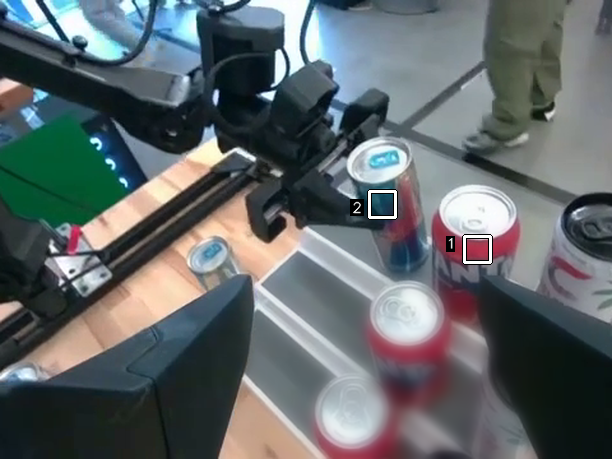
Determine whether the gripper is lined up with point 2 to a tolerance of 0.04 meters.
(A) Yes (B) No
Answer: B
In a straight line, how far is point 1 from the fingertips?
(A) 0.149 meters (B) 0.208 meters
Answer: B
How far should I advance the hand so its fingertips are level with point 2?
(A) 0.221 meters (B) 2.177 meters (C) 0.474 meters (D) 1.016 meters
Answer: A
